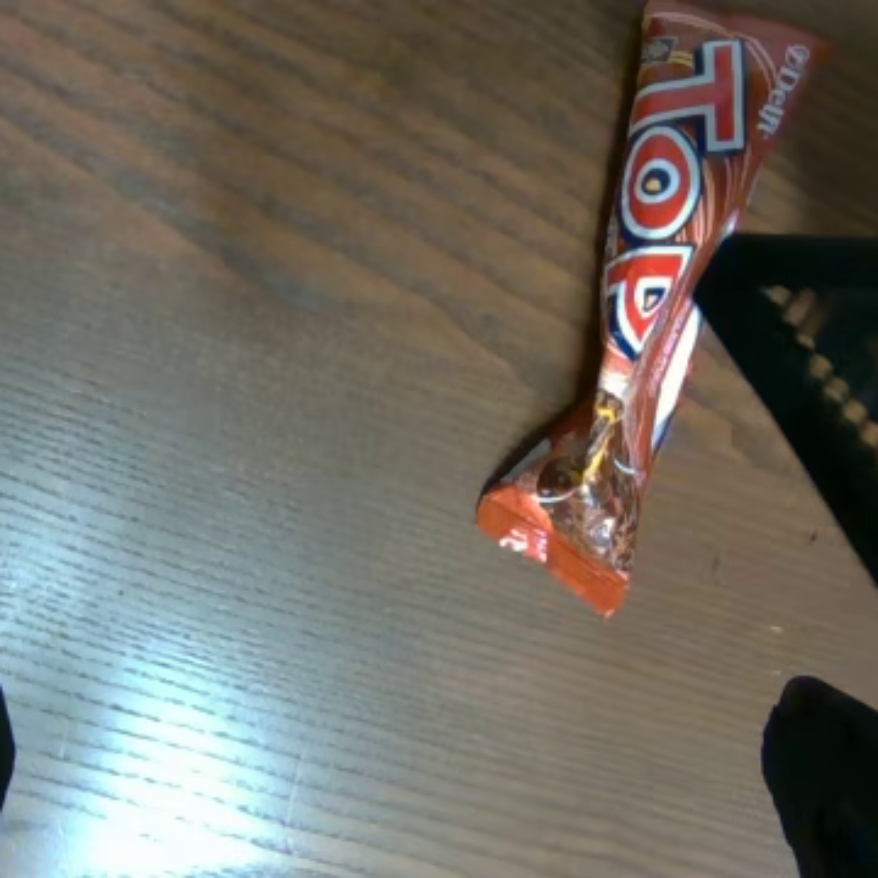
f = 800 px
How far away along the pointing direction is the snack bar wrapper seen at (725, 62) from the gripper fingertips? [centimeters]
~16.7 centimeters

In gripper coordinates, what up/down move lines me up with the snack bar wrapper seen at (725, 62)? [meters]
up by 0.071 meters

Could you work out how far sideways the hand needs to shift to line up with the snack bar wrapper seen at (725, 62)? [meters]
right by 0.092 meters

